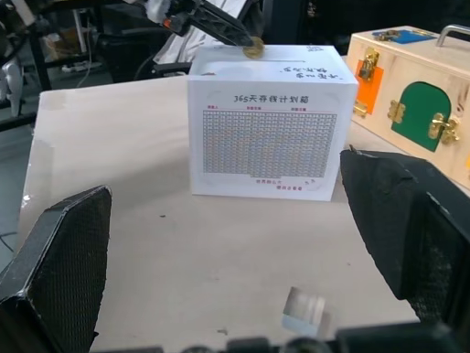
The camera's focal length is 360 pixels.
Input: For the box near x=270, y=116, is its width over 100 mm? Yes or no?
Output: yes
